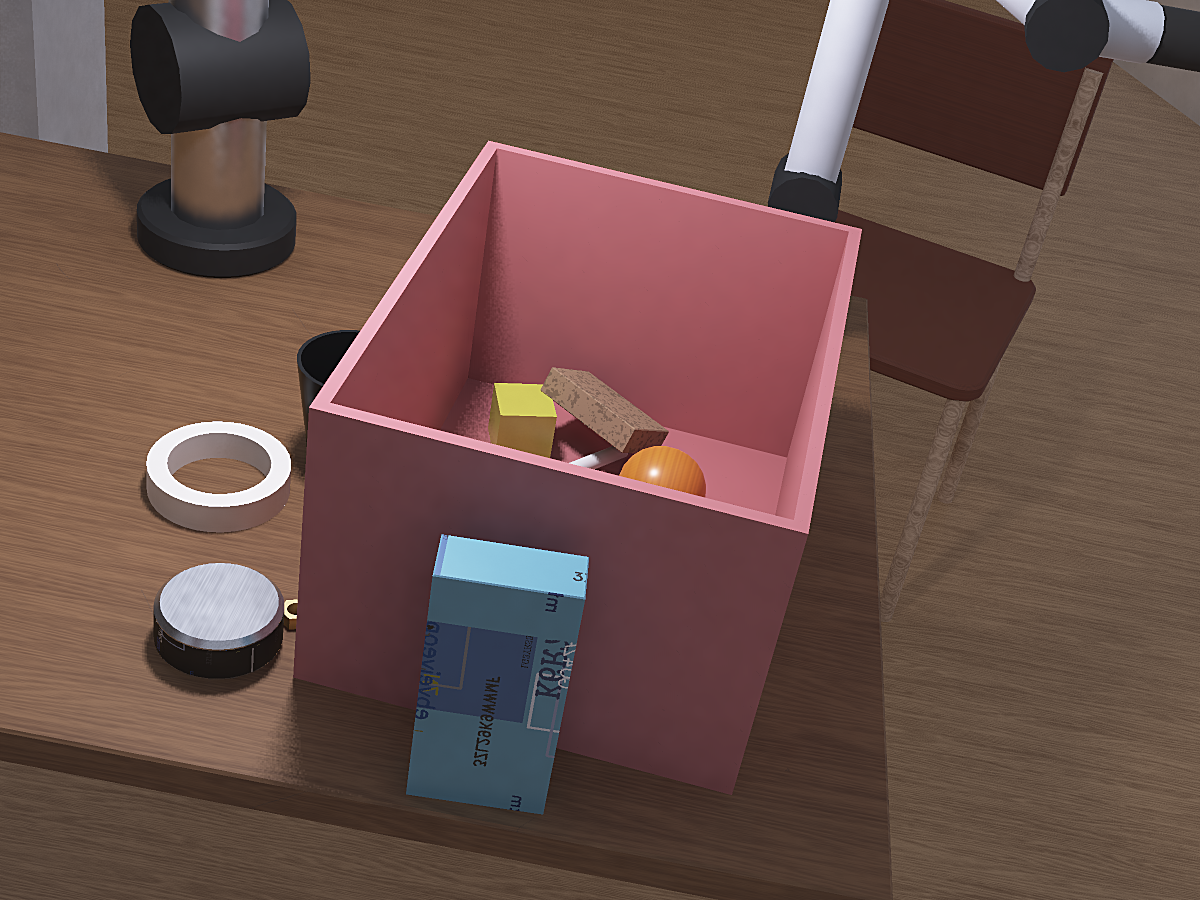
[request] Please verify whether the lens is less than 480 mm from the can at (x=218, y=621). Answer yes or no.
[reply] no
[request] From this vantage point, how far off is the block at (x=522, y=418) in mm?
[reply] 1284
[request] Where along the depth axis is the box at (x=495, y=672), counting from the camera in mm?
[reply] 950
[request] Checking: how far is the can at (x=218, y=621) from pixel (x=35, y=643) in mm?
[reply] 123
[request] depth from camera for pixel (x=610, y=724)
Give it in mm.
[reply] 1044
